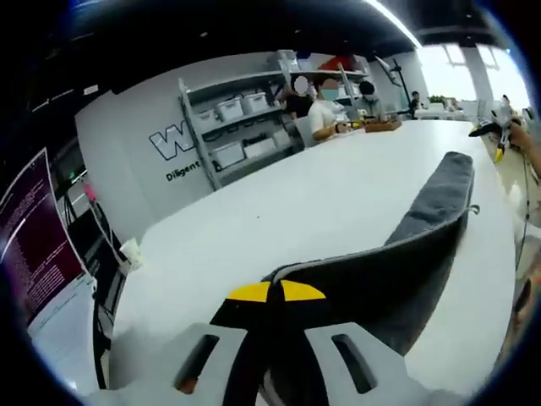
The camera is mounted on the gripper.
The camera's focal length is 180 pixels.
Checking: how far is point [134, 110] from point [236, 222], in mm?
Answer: 2650
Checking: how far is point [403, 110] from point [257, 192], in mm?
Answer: 1980
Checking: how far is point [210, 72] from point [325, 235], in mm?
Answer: 3050
